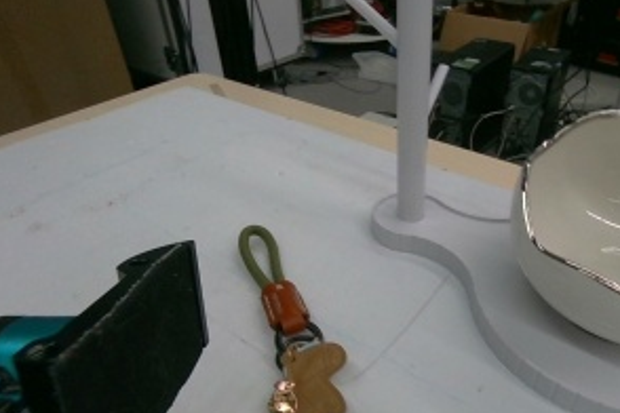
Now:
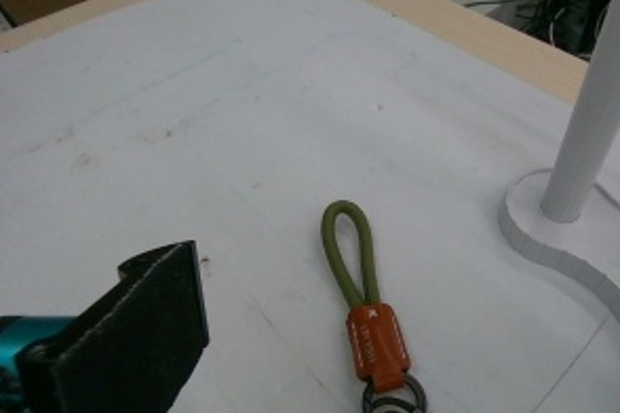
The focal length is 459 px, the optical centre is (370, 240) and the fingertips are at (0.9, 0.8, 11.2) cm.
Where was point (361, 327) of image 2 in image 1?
[271, 295]
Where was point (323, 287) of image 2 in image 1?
[242, 283]
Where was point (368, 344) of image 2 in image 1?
[277, 304]
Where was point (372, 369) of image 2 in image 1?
[281, 318]
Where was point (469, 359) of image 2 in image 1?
[353, 310]
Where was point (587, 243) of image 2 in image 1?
[431, 231]
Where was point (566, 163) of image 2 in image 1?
[403, 185]
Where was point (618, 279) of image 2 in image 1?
[451, 247]
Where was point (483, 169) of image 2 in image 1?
[359, 203]
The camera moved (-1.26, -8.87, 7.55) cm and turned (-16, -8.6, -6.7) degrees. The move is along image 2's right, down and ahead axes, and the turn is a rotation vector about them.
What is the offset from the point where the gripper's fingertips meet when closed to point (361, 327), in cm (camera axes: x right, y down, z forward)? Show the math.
Match in image 1: (271, 295)
Lens distortion: small
With the camera's turn undone = (271, 295) rotated by (16, 8.6, 6.7) degrees = (343, 158)
Disparity in y = 158 − 327 = -169 px
Pixels from centre = 158 − 240 = -82 px
Depth = (focal length × move down − pixels from centre × move ahead) ÷ disparity = (459 × (-8.87) − (-82) × 7.55) ÷ (-169) = (-4071.33 − (-619.1)) ÷ (-169) = -3452.23 ÷ (-169) = 20.4 cm
Right of the camera = (x − centre x) × depth ÷ focal length = (361 − 370) × 20.4 ÷ 459 = -0.4 cm
Down from the camera = (y − centre y) × depth ÷ focal length = (327 − 240) × 20.4 ÷ 459 = 3.9 cm
Offset = (right, down, depth) − fingertips = (-0.4, 3.9, 20.4) − (0.9, 0.8, 11.2) = (-1.3, 3.1, 9.2) cm
Would the fingertips close on that exact spot? no
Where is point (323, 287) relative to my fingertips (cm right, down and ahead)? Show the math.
Match in image 1: (242, 283)
Lens distortion: small
With the camera's turn undone = (242, 283) rotated by (16, 8.6, 6.7) degrees = (316, 143)
Disparity in y = 143 − 287 = -144 px
Pixels from centre = 143 − 240 = -97 px
Depth = (focal length × move down − pixels from centre × move ahead) ÷ disparity = (459 × (-8.87) − (-97) × 7.55) ÷ (-144) = (-4071.33 − (-732.35)) ÷ (-144) = -3338.98 ÷ (-144) = 23.2 cm
Right of the camera = (x − centre x) × depth ÷ focal length = (323 − 370) × 23.2 ÷ 459 = -2.4 cm
Down from the camera = (y − centre y) × depth ÷ focal length = (287 − 240) × 23.2 ÷ 459 = 2.4 cm
Offset = (right, down, depth) − fingertips = (-2.4, 2.4, 23.2) − (0.9, 0.8, 11.2) = (-3.3, 1.6, 12.0) cm
Would the fingertips close on that exact spot? no
